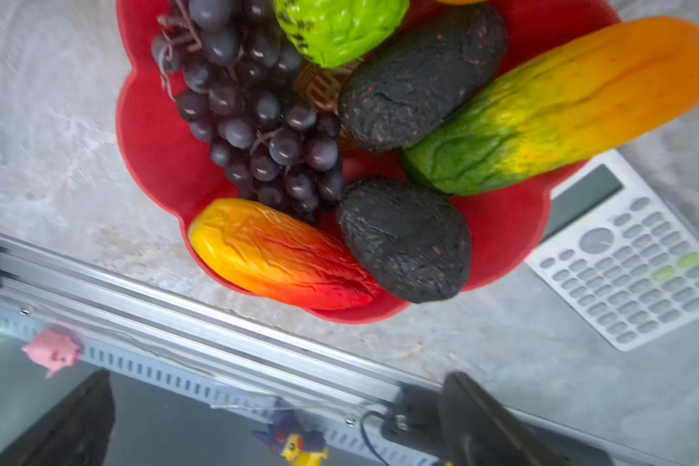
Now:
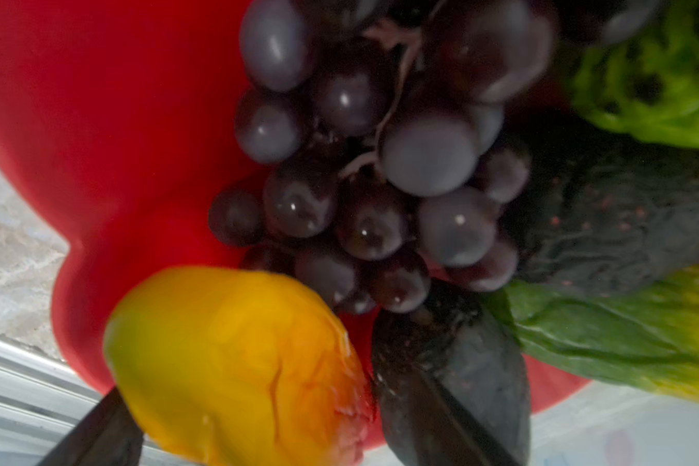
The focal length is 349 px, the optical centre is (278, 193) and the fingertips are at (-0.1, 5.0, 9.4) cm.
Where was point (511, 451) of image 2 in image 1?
[426, 250]
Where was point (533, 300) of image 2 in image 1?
[428, 157]
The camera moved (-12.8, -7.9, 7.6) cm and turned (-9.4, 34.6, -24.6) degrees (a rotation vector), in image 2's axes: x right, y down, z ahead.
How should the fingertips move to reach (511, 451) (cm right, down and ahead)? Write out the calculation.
Same point in image 1: (426, 250)
Lens distortion: small
With the camera's turn undone = (426, 250) rotated by (9.4, -34.6, 24.6) degrees = (189, 199)
Parallax in x = 189 − 511 = -322 px
Pixels from centre = 189 − 278 = -89 px
Depth = (focal length × move right − pixels from centre × move ahead) ÷ parallax = (349 × (-12.8) − (-89) × 7.6) ÷ (-322) = (-4467.2 − (-676.4)) ÷ (-322) = -3790.8 ÷ (-322) = 11.8 cm
Right of the camera ≈ 8.0 cm
Down from the camera ≈ 8.2 cm
From the fingertips = (right, down, depth) − fingertips = (8.0, 8.2, 11.8) − (-0.1, 5.0, 9.4) = (8.1, 3.2, 2.4) cm
Between the fingers? no
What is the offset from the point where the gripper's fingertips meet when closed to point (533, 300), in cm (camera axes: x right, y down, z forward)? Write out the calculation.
Same point in image 1: (428, 157)
Lens distortion: small
With the camera's turn undone = (428, 157) rotated by (9.4, -34.6, 24.6) degrees = (228, 121)
Parallax in x = 228 − 533 = -305 px
Pixels from centre = 228 − 278 = -50 px
Depth = (focal length × move right − pixels from centre × move ahead) ÷ parallax = (349 × (-12.8) − (-50) × 7.6) ÷ (-305) = (-4467.2 − (-380)) ÷ (-305) = -4087.2 ÷ (-305) = 13.4 cm
Right of the camera ≈ 9.9 cm
Down from the camera ≈ 3.9 cm
From the fingertips = (right, down, depth) − fingertips = (9.9, 3.9, 13.4) − (-0.1, 5.0, 9.4) = (10.0, -1.1, 4.0) cm
Between the fingers? no
